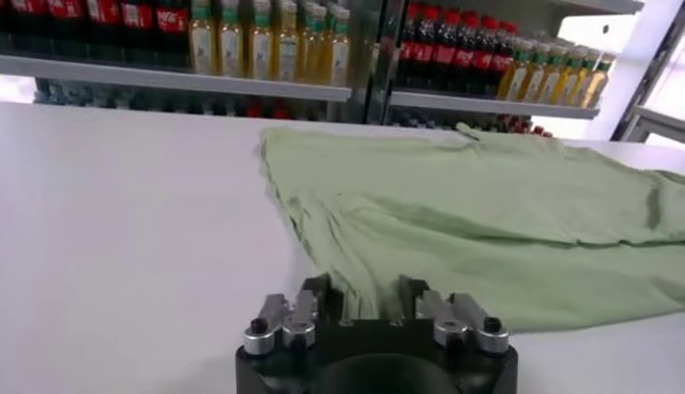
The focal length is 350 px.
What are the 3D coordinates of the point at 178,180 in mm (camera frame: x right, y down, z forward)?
(-150, -20, 321)

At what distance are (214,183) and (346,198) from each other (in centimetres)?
12.3

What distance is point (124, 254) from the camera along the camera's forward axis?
0.232 metres

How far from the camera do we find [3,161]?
30.2 centimetres

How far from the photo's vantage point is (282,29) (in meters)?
0.921

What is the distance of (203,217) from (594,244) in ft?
1.119

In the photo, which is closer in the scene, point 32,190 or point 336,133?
point 32,190

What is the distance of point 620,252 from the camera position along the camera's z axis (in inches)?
12.47

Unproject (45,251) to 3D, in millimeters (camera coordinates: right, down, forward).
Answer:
(-190, 31, 224)

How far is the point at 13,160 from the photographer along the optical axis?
1.000 feet

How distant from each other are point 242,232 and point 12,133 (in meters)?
0.273

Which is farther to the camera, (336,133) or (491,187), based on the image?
(336,133)

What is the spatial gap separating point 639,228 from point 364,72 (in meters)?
0.754

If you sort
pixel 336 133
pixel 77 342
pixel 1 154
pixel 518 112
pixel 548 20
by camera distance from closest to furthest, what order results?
pixel 77 342
pixel 1 154
pixel 336 133
pixel 518 112
pixel 548 20

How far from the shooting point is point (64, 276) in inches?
8.24

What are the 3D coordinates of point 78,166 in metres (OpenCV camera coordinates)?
(-0.236, -0.032, 0.313)

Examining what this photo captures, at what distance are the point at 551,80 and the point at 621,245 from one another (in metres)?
1.095

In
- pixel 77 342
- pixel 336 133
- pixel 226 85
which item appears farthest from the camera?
pixel 226 85

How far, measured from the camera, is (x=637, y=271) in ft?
0.960

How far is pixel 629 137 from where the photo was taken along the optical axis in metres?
1.202

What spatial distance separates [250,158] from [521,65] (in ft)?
3.642

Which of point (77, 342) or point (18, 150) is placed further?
point (18, 150)

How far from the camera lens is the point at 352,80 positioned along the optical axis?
101.2 centimetres
